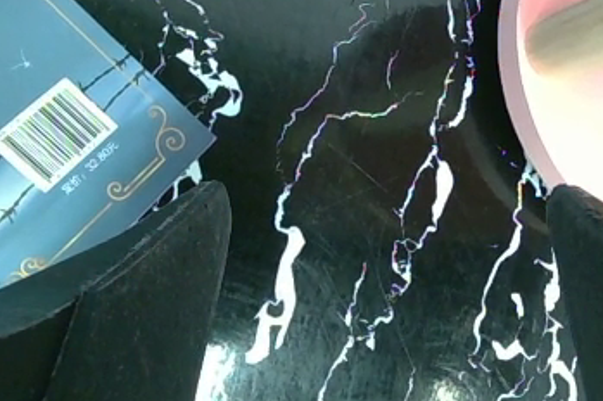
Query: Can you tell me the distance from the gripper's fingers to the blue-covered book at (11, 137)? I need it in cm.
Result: ~13.4 centimeters
